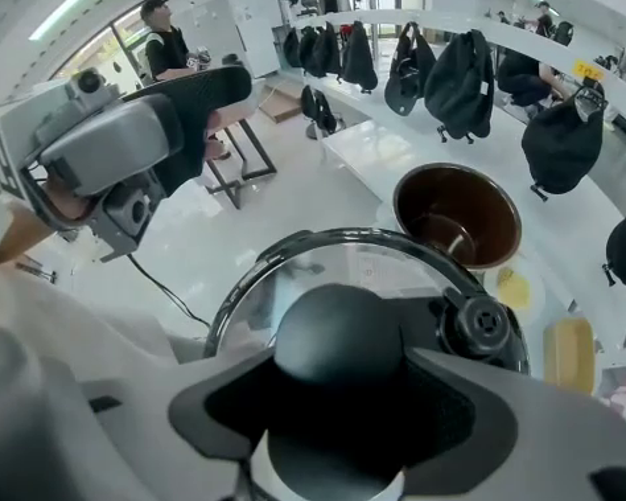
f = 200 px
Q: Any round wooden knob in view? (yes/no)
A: No
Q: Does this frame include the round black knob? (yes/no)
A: Yes
